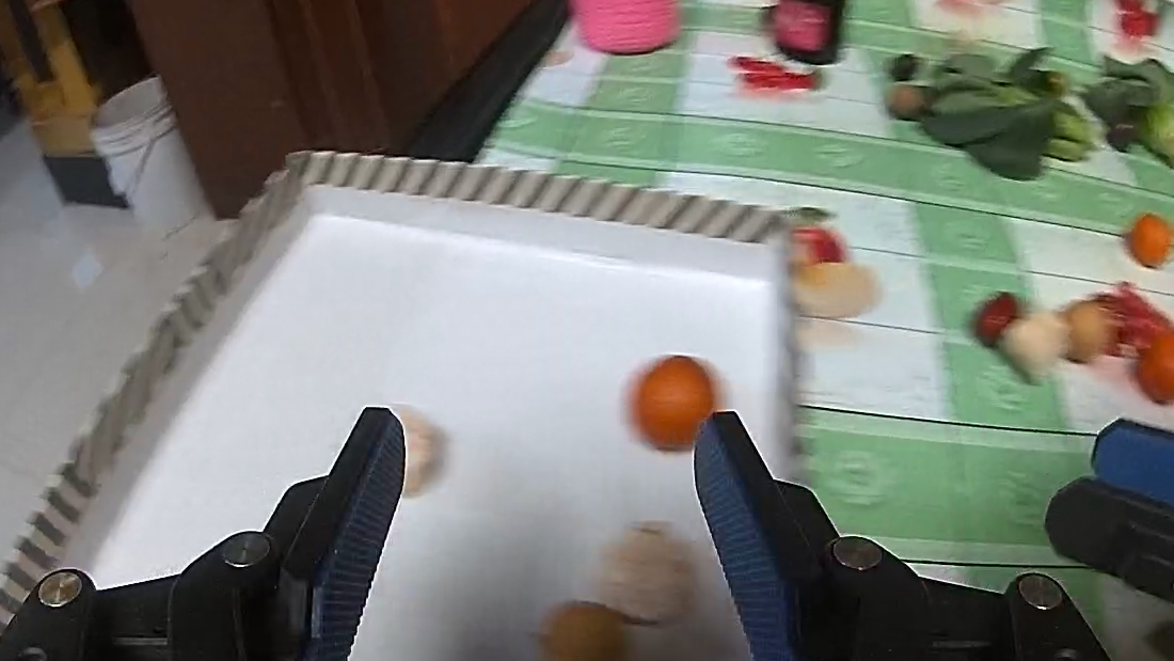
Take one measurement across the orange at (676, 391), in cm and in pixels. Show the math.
Actual size ≈ 3.2 cm
Edge pixels: (642, 442), (698, 360)
Size in pixels = √((698 − 642)² + (442 − 360)²) = 99 px
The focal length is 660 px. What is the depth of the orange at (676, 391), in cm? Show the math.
Distance = focal length × actual size ÷ size in pixels = 660 × 3.2 ÷ 99 = 21.3 cm
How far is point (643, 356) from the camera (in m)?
0.245
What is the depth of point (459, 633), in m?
0.169
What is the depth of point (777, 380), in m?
0.225
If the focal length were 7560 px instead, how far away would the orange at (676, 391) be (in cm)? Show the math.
Distance = focal length × actual size ÷ size in pixels = 7560 × 3.2 ÷ 99 = 244.4 cm
